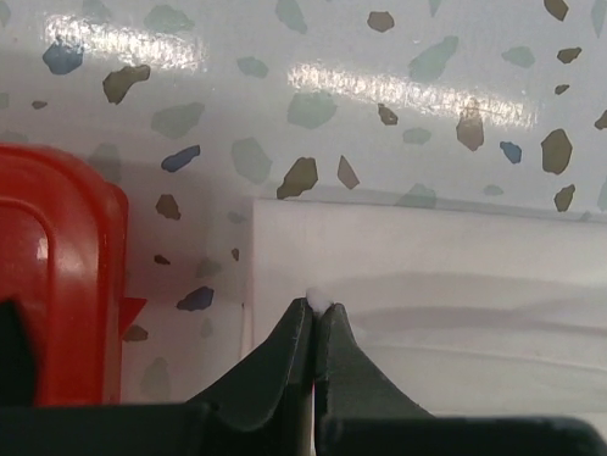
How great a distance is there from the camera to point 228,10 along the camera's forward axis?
0.18 meters

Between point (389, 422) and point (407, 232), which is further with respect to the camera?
point (407, 232)

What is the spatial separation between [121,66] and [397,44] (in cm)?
10.4

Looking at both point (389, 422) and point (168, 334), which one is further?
point (168, 334)

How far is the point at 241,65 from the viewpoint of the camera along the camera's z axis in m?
0.18

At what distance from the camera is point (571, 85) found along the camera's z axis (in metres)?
0.19

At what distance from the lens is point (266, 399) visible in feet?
0.25

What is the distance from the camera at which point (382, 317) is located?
20.3cm

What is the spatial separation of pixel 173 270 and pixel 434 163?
115 mm

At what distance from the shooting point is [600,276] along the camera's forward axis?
20.2cm

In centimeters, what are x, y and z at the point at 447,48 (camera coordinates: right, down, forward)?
(5.7, -7.1, 18.4)

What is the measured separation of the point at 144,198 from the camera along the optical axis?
0.624 feet

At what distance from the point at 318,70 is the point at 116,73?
0.245 ft

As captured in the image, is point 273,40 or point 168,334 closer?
point 273,40

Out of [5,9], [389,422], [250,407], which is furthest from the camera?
[5,9]

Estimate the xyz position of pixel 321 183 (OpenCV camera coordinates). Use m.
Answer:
(0.007, -0.018, 0.193)

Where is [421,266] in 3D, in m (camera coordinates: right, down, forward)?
(0.050, 0.016, 0.200)

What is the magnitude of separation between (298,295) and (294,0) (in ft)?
0.38

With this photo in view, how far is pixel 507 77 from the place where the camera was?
0.19 m

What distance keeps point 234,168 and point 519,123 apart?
0.12m

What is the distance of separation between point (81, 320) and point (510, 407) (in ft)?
0.62

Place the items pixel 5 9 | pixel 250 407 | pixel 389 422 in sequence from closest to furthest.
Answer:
pixel 389 422 < pixel 250 407 < pixel 5 9

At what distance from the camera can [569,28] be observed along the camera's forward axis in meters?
0.18
